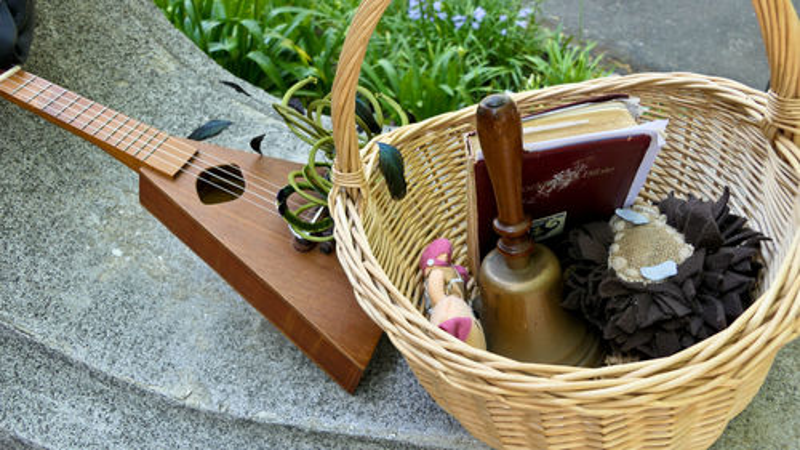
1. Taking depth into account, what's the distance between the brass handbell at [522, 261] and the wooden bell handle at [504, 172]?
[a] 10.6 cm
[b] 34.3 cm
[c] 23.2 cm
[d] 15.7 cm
a
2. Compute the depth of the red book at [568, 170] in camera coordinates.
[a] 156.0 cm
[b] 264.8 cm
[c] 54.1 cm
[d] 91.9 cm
d
